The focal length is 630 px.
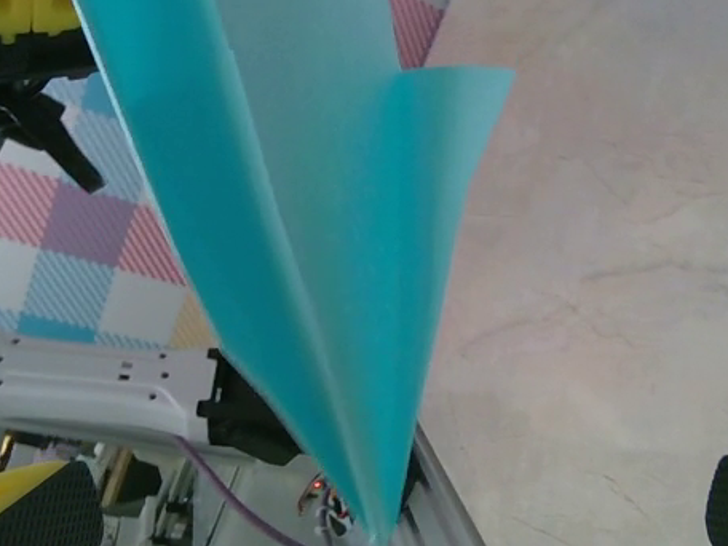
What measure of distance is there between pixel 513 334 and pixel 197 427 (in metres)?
0.246

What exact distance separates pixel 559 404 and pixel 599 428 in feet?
0.113

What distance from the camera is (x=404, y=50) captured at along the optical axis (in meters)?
0.763

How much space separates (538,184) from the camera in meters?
0.434

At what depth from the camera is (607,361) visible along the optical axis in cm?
32.7

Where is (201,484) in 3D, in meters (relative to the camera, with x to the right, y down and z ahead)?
(-0.300, 0.393, 1.189)

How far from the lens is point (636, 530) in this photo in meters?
0.282

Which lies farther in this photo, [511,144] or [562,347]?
[511,144]

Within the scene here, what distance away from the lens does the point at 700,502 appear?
0.257m

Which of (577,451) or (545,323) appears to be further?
(545,323)

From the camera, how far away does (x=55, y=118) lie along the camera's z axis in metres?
0.243

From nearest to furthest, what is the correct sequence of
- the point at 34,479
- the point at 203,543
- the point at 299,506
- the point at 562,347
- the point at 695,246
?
the point at 34,479, the point at 695,246, the point at 562,347, the point at 299,506, the point at 203,543

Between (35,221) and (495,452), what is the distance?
592 millimetres

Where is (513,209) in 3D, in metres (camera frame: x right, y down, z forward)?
(0.109, -0.046, 0.454)

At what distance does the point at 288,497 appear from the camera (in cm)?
71.0

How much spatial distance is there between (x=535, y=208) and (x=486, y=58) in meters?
0.210

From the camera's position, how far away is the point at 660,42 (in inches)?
13.99
